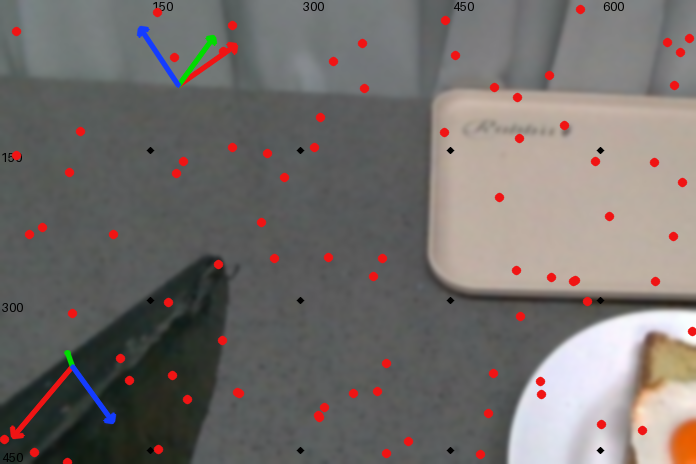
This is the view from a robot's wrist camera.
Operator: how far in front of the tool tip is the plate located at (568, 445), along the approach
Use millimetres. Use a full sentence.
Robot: The remaining forward travel before the fingers are even with the plate located at (568, 445) is 165 millimetres.
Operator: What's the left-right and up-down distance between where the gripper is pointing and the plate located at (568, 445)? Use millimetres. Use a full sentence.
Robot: You point straight at the plate located at (568, 445) after moving 52 millimetres right and 246 millimetres down.
